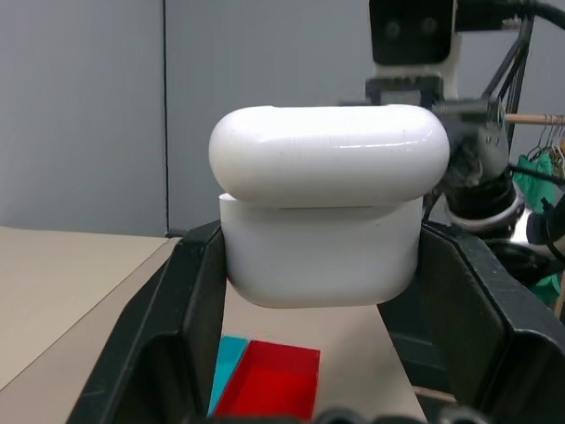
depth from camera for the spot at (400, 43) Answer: 6.9 inches.
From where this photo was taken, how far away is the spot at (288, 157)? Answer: Approximately 2.8 inches.
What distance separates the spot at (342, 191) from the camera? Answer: 3.0 inches, roughly.
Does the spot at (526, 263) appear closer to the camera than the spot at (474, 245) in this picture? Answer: no
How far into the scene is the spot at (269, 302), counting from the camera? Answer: Close to 3.6 inches.
